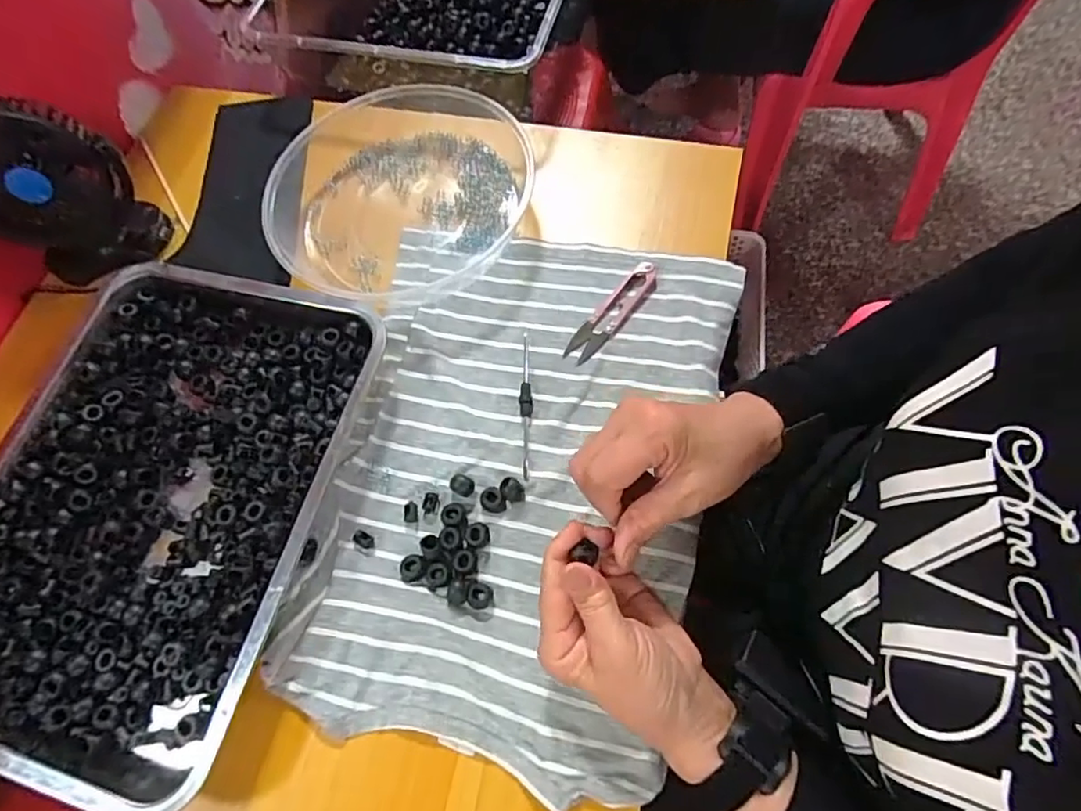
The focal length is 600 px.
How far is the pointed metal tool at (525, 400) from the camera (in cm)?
44.8
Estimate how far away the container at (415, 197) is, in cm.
52.2
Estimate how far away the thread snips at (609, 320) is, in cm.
47.3
